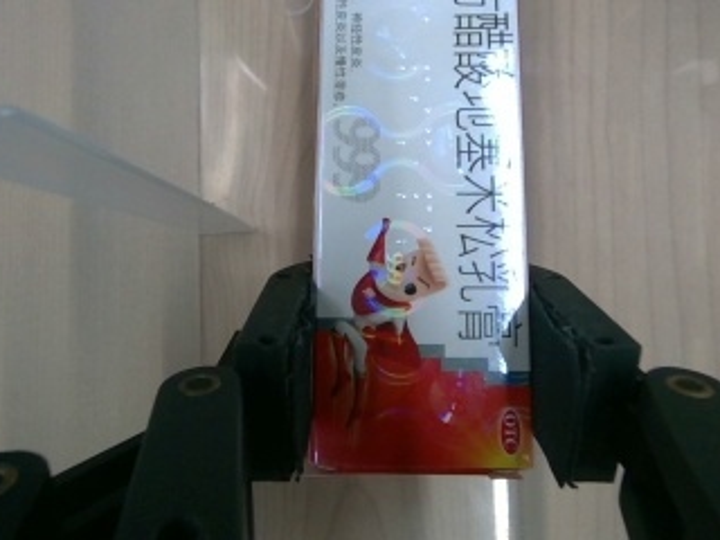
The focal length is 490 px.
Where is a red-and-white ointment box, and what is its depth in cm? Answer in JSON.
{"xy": [421, 340], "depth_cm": 9.3}
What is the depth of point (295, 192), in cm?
13.3
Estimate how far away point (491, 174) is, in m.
0.095
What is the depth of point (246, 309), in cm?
13.2
